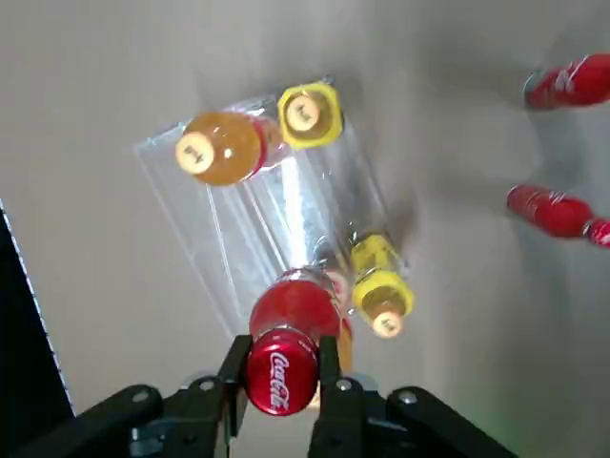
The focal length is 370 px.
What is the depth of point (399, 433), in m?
0.10
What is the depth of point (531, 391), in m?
0.62
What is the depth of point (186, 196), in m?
0.59
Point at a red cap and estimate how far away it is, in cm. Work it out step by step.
Position in the image: (282, 360)
Edges: (282, 328), (282, 415)
Apparent span = 415 - 328 = 87 px
Physical span: about 2.8 cm
Depth = focal length * physical span / apparent span = 370 * 2.8 / 87 = 11.9 cm
